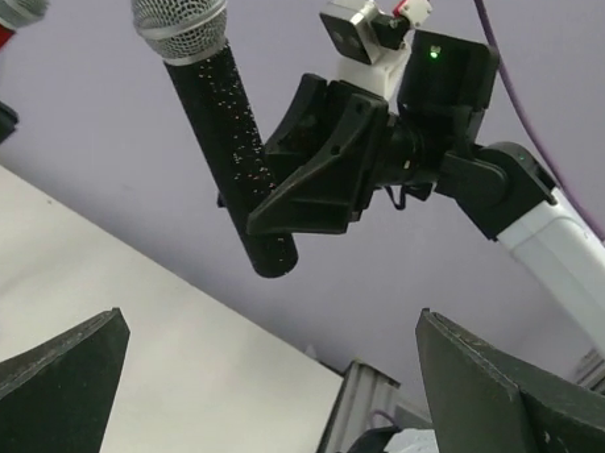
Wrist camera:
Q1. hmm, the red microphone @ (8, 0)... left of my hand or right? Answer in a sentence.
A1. The red microphone @ (8, 0) lies to the gripper's left.

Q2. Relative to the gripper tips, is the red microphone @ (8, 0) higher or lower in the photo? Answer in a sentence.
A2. In the photo, the red microphone @ (8, 0) appears higher than the gripper tips.

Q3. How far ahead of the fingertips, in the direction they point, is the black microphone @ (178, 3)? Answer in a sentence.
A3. Along the gripper's pointing direction, the black microphone @ (178, 3) lies ahead of the fingertips by 188 mm.

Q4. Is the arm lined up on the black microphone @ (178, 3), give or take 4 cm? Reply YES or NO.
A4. NO

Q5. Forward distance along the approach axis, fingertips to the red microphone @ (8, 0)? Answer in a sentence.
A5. Counting only the direction the gripper points, the red microphone @ (8, 0) is ahead of the jaw tips by 325 mm.

